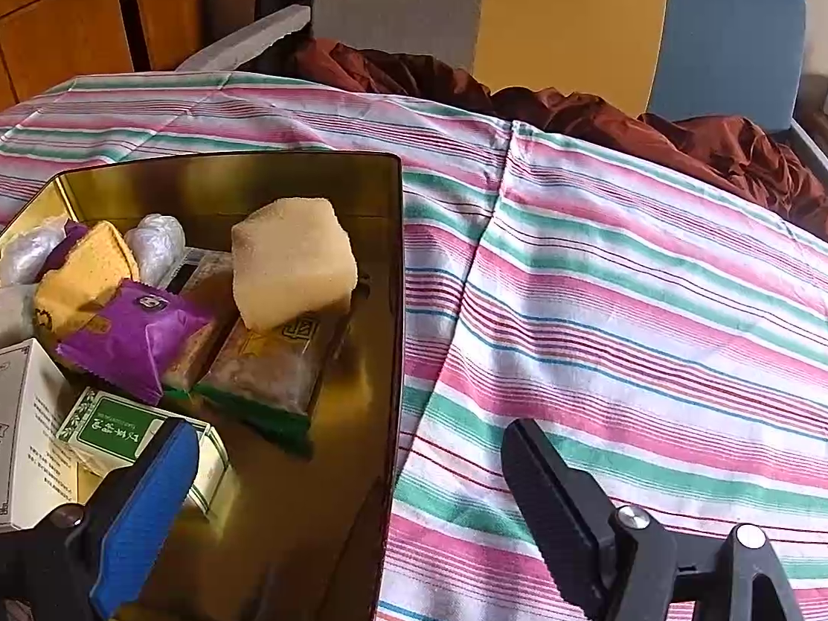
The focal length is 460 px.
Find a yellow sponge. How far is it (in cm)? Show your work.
Location: (294, 260)
Edges: (233, 278), (348, 239)
Apparent size = sqrt((348 - 233)**2 + (278 - 239)**2) = 121 px
Actual size ~ 5.5 cm
Distance = focal length * actual size / apparent size = 460 * 5.5 / 121 = 20.9 cm
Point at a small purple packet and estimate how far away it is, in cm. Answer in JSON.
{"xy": [137, 334], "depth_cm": 18.8}
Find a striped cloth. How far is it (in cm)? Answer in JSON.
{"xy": [699, 354], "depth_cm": 22.7}
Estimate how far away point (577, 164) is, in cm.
36.7
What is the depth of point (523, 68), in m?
0.800
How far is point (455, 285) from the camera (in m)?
0.260
